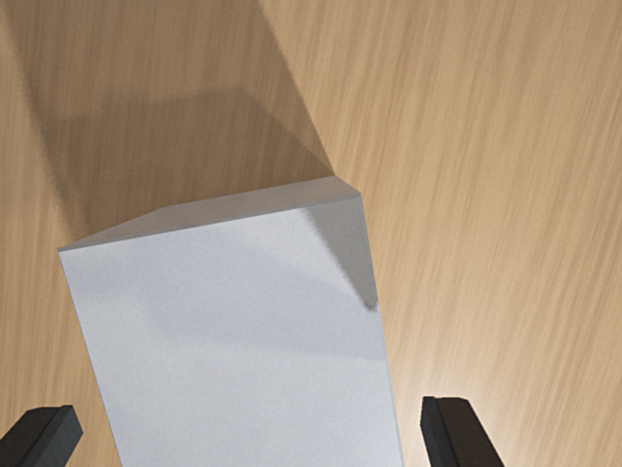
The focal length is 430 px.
Prompt: Can you measure point (514, 302) to the box located at (239, 332) (mm)?
Response: Around 134 mm.

Prompt: What's the distance to point (239, 15) from the camera position (mm)?
Response: 163 mm from the camera.

Prompt: Which is the far one, point (552, 14) or the box located at (239, 332)?
Response: Point (552, 14) is deeper.

Prompt: Estimate the distance between the camera and point (120, 421). In mm, please.
Response: 106 mm from the camera.

Prompt: What distance separates point (555, 380) from the camera (mm)?
Response: The depth is 193 mm.

Prompt: Find the distance between point (514, 302) and the camera. In mm, please.
Response: Depth: 185 mm.

